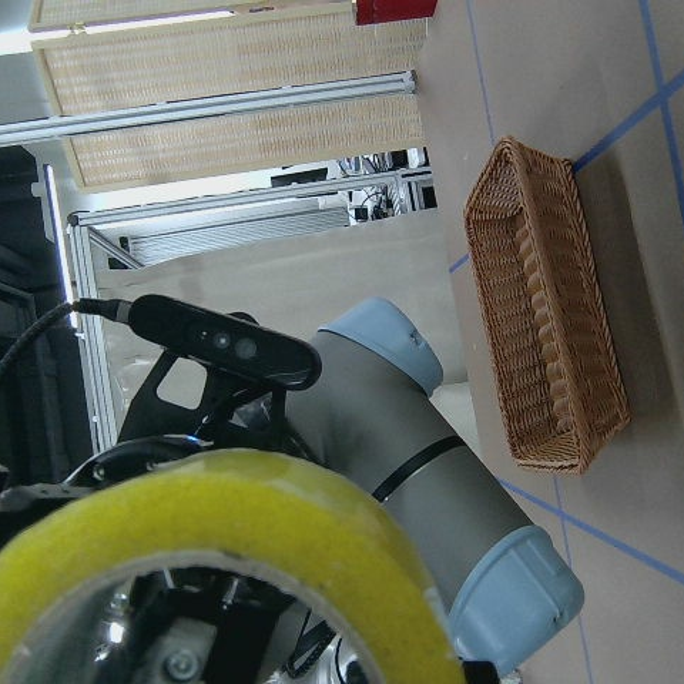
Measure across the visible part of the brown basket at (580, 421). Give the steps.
True span ≈ 32.4 cm
Edge pixels: (509, 139), (577, 472)
Span in pixels = √((577 − 509)² + (472 − 139)²) = 340 px
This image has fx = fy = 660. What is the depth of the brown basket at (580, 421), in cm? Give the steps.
Distance = focal length × true span ÷ span in pixels = 660 × 32.4 ÷ 340 = 62.9 cm
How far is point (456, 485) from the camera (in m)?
0.363
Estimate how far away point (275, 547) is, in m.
0.102
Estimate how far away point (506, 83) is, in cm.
81.0
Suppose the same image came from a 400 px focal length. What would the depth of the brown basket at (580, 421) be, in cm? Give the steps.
Distance = focal length × true span ÷ span in pixels = 400 × 32.4 ÷ 340 = 38.1 cm
